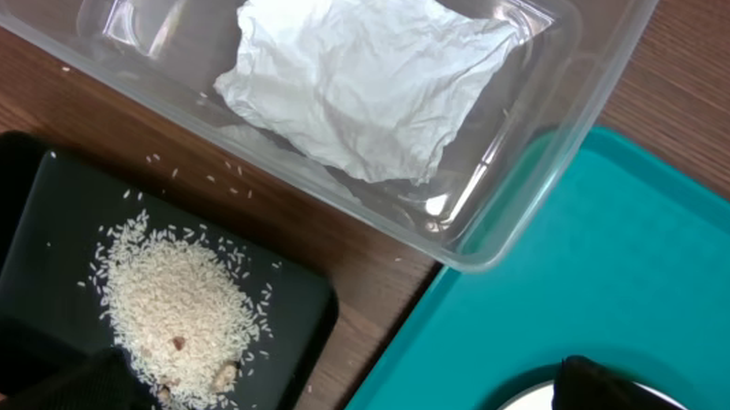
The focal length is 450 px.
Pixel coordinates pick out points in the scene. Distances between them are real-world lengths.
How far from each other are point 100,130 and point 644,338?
0.439 m

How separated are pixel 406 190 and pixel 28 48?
31.1 centimetres

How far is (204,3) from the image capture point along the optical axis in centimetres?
32.0

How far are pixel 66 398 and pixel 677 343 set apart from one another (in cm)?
38.7

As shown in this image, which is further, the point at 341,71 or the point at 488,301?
the point at 488,301

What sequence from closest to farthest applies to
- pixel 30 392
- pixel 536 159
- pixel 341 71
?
pixel 30 392 < pixel 341 71 < pixel 536 159

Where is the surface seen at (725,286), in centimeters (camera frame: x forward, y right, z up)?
(32.5, 25.8, -5.8)

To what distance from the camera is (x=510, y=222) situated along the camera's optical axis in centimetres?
22.8

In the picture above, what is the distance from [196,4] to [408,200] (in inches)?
8.27

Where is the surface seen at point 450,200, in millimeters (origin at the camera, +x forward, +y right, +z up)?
(325, 61, 3)

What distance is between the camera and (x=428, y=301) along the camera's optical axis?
13.03 inches

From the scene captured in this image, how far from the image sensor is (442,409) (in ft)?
1.114

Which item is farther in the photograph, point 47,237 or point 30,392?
point 47,237

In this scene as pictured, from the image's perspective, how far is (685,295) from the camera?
0.327m

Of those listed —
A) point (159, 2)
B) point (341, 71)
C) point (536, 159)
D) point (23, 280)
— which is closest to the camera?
point (341, 71)

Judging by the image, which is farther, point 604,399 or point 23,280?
point 23,280

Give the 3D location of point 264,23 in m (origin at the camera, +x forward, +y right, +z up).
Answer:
(0.260, -0.059, 0.106)

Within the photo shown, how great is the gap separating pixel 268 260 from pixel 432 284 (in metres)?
0.124

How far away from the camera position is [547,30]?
0.311 meters

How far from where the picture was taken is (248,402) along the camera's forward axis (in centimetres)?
34.6

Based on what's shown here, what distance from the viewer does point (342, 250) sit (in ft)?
1.099

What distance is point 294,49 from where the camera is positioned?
26.4 cm
